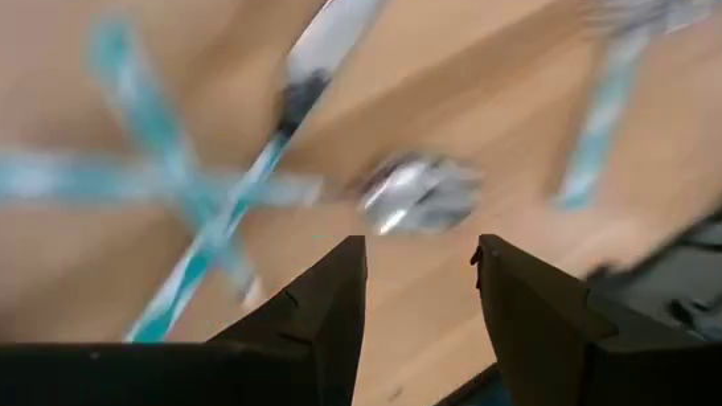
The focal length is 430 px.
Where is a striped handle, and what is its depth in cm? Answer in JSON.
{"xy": [627, 46], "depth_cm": 21.7}
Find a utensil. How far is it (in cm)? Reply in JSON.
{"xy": [336, 29], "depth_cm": 16.0}
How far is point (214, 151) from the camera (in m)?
0.157
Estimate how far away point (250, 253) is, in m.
0.176
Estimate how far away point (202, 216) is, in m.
0.163
